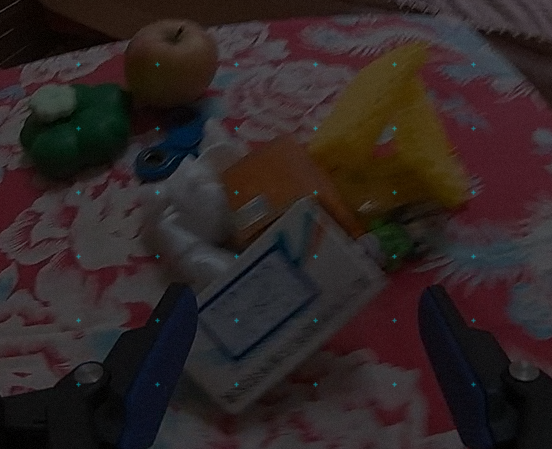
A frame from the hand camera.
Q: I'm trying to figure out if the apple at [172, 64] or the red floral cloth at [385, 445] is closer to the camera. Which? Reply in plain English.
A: Looks like the red floral cloth.
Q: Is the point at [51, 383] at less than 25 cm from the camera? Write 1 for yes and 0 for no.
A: 1
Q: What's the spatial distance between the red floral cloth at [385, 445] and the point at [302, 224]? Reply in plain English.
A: Looks like 11.0 cm.
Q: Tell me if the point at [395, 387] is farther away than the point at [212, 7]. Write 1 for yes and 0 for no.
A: 0
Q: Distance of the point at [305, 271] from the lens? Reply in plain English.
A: Estimated at 16.0 cm.
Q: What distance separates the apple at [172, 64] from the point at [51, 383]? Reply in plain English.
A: My estimate is 21.7 cm.
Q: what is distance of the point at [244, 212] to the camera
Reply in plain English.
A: It's roughly 19.5 cm from the lens.
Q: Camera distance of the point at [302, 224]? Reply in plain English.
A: I'd estimate 15.9 cm.
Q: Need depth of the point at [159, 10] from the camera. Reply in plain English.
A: The camera is 95.4 cm from the point at [159, 10].
